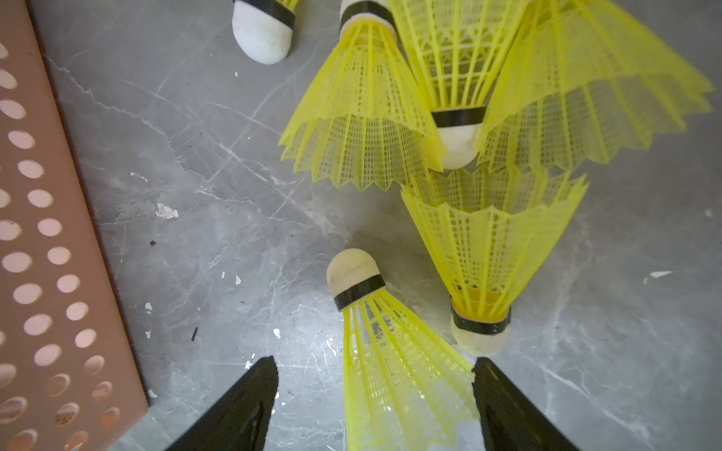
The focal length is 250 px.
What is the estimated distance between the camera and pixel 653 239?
4.81 inches

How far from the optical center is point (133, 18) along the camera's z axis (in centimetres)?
14.5

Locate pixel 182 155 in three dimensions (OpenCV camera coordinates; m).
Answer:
(-0.109, -0.039, 0.148)

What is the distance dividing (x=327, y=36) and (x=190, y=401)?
22.1cm

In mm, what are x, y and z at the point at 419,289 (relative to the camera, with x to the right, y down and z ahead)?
(27, 31, 138)

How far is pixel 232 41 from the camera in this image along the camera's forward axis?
139mm

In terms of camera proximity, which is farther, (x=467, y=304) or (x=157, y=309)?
(x=157, y=309)

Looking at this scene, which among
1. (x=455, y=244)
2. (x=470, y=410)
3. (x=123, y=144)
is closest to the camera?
(x=455, y=244)

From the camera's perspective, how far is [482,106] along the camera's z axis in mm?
101

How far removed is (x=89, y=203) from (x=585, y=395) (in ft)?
0.996

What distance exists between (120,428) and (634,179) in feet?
0.993

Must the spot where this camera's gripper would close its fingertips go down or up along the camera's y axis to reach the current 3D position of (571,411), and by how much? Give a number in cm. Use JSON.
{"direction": "down", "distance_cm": 4.0}

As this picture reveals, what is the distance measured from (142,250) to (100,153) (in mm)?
60

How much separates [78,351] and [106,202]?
0.261 ft

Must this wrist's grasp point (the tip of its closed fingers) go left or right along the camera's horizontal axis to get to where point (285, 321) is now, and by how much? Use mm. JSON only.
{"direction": "left", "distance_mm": 49}

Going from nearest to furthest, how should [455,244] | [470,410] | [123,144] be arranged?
[455,244], [470,410], [123,144]

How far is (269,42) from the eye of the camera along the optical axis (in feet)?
0.396

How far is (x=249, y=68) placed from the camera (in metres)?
0.139

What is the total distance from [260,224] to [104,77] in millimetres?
124

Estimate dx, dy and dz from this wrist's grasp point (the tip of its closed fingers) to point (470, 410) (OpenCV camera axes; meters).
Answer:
(0.043, 0.022, 0.013)

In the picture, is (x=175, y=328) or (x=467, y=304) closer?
(x=467, y=304)

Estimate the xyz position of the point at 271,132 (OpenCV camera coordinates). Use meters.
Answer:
(-0.054, -0.049, 0.141)

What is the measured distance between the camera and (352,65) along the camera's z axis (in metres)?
0.093

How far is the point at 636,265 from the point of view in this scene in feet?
0.407

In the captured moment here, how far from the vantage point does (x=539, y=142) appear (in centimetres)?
12.3

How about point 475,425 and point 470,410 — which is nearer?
point 470,410

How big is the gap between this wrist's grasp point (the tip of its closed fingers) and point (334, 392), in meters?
0.071
